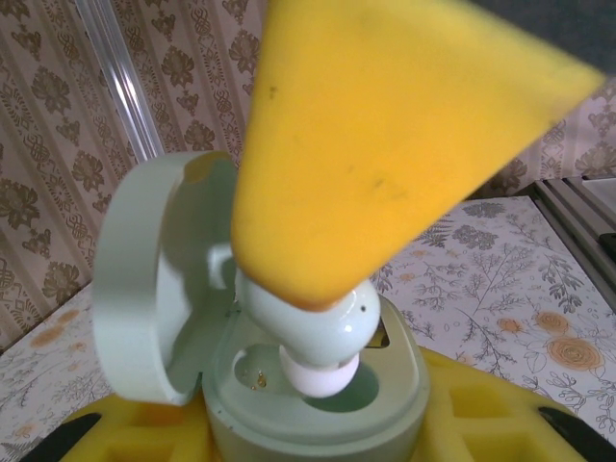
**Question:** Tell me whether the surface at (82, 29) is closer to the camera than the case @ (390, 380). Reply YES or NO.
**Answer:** NO

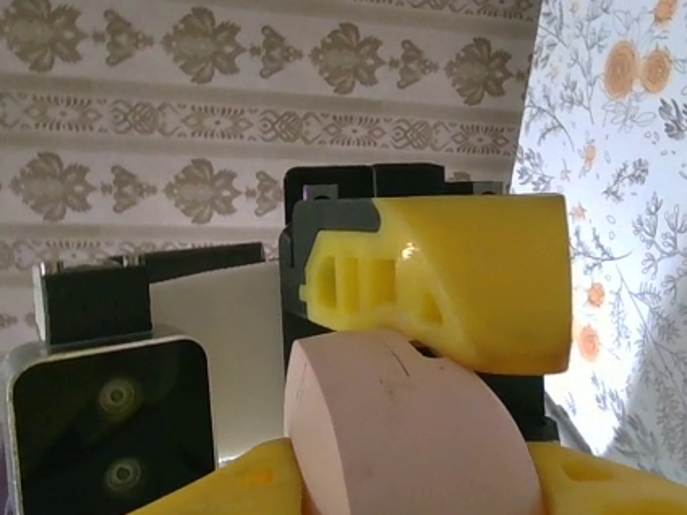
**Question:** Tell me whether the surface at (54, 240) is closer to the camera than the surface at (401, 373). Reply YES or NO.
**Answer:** NO

